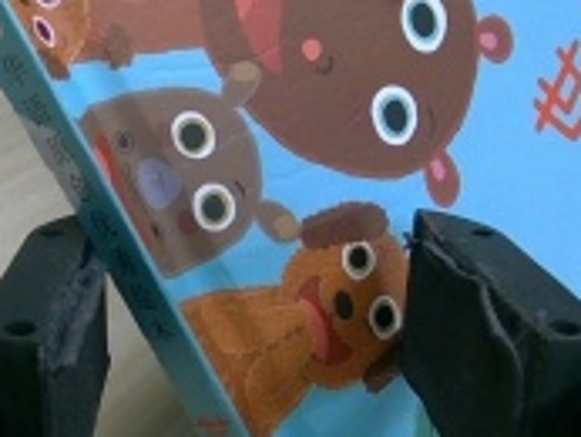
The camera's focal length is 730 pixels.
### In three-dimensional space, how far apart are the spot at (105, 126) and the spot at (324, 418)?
~1.9 in.

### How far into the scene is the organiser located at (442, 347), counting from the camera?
I can't spot any organiser.

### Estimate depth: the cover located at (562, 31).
~5.4 in.

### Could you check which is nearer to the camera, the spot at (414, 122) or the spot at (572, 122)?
The spot at (414, 122).

